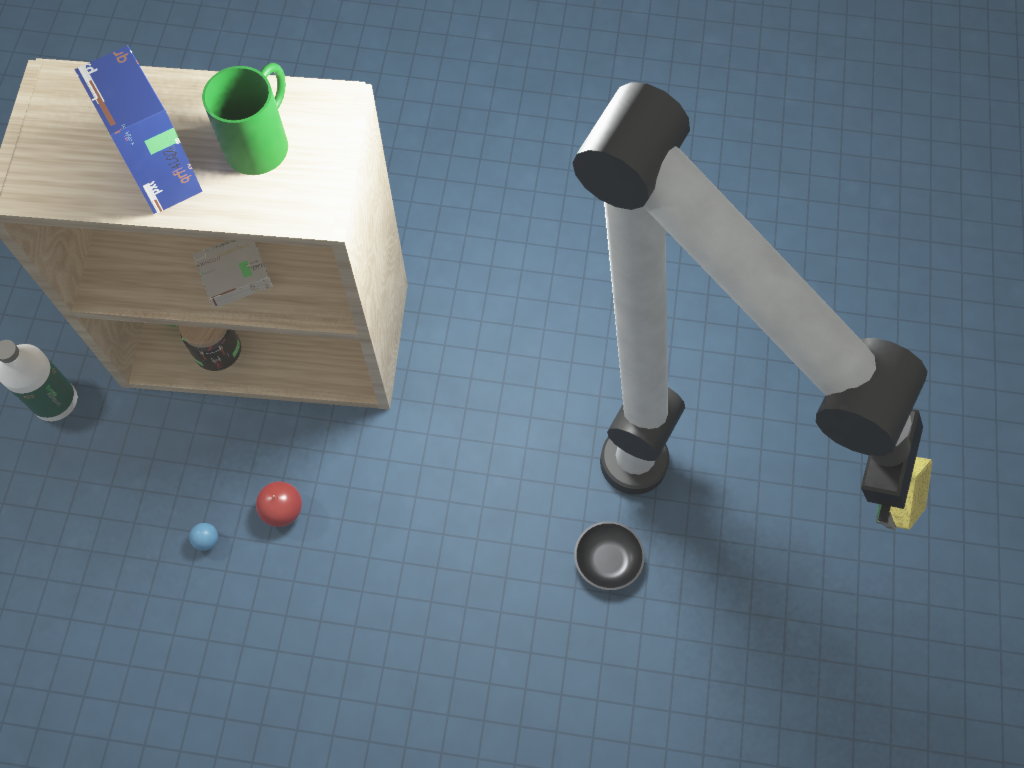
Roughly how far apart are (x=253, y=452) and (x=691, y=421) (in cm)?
66.6

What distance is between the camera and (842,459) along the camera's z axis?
170.0 cm

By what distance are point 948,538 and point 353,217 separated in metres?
0.985

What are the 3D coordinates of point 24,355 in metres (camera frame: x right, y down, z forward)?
(-0.688, -0.040, 1.594)

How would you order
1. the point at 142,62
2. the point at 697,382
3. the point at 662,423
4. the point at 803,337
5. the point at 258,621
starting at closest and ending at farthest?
the point at 803,337
the point at 662,423
the point at 258,621
the point at 697,382
the point at 142,62

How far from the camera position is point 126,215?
128.2 cm

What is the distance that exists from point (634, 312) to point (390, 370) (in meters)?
0.576

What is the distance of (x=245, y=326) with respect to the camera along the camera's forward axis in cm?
150.1

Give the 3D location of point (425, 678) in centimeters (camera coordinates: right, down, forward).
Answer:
(-12.1, 41.0, 157.4)

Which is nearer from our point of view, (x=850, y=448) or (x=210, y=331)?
(x=850, y=448)

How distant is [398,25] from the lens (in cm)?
202.5

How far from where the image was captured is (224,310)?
4.948 ft

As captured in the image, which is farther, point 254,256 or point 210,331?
point 210,331

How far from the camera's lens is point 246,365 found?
1744mm

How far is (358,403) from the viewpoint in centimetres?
172.2

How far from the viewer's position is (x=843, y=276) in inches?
71.78

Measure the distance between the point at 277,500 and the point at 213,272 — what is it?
340mm
